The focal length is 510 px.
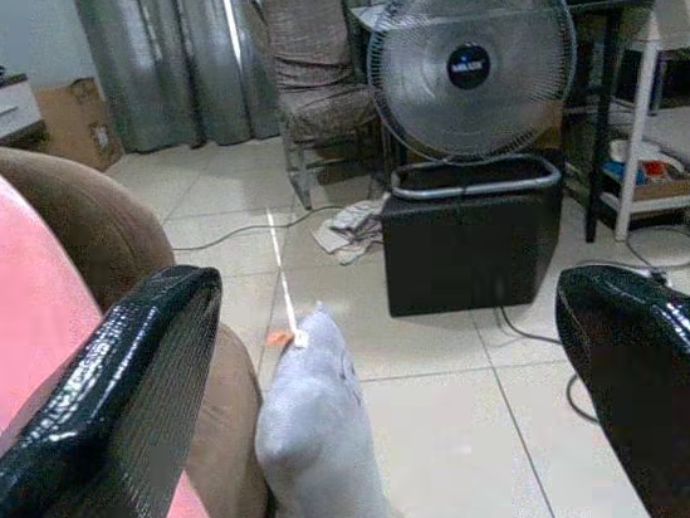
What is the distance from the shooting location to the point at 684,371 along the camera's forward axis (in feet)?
0.227

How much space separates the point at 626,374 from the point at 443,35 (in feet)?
3.768

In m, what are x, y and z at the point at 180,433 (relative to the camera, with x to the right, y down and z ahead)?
(-0.027, 0.028, 0.084)

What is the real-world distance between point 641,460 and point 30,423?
88 millimetres

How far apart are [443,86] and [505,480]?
79.6cm

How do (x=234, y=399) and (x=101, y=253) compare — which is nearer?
(x=234, y=399)

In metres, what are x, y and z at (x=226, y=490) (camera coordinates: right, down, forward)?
(-0.130, 0.255, 0.574)

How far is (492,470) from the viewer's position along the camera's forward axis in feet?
2.997

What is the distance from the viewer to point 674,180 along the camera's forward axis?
1.468 meters

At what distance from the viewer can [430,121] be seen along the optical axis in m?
1.162

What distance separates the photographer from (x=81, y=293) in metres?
0.234

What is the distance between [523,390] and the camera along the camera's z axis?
3.461 ft

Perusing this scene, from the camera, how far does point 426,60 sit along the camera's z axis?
43.62 inches

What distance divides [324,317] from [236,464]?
0.807ft

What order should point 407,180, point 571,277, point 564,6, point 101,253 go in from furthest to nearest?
point 407,180 → point 564,6 → point 101,253 → point 571,277

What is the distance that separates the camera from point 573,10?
120.7cm

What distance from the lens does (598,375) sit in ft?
0.303

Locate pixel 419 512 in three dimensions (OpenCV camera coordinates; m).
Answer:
(0.124, 0.424, 0.870)

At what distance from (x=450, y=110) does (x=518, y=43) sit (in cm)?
19.5

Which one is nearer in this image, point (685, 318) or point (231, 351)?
point (685, 318)

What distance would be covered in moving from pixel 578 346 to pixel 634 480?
2.4 cm

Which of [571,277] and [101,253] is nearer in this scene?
[571,277]

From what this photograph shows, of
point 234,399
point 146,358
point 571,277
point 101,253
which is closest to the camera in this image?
point 146,358
